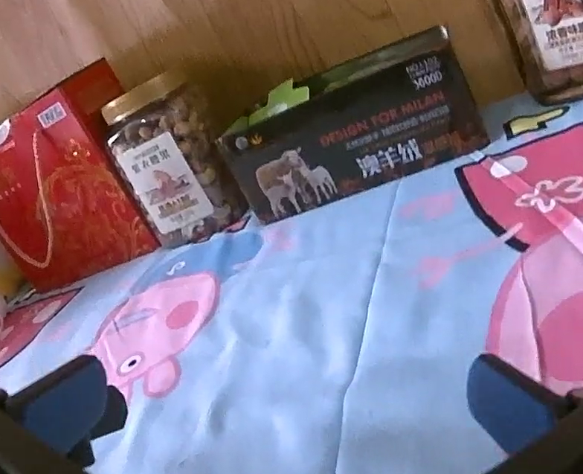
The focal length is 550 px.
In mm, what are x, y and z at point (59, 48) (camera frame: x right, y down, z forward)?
(-282, -228, 607)

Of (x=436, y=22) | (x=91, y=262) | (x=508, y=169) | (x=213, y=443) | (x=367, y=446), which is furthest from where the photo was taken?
(x=91, y=262)

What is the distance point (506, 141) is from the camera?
1.249ft

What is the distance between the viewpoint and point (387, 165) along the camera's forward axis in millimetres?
415

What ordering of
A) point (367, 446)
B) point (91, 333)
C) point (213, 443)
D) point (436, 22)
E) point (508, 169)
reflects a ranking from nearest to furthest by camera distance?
1. point (367, 446)
2. point (213, 443)
3. point (508, 169)
4. point (91, 333)
5. point (436, 22)

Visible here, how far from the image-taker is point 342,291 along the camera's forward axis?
1.026 feet

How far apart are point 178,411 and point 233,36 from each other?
1.346 feet

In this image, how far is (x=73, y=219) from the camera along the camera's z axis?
55.5cm

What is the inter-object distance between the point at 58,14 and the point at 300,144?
378mm

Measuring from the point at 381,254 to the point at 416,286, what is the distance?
0.05m

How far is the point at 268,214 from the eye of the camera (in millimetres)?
460

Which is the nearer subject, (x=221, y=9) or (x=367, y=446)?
(x=367, y=446)

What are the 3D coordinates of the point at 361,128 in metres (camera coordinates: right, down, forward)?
(0.052, -0.081, 0.405)

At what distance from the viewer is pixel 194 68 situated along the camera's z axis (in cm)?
58.7

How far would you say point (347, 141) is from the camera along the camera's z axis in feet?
1.36

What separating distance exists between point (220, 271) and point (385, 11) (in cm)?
30.3

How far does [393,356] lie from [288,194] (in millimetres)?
227

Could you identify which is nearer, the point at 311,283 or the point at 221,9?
the point at 311,283

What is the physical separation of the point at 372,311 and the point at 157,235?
309mm

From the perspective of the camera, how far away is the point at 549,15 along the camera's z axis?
0.37 m

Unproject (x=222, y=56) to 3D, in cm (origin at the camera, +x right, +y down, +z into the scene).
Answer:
(-7.4, -19.4, 57.3)

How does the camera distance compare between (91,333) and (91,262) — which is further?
(91,262)

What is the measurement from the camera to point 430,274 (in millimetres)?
283
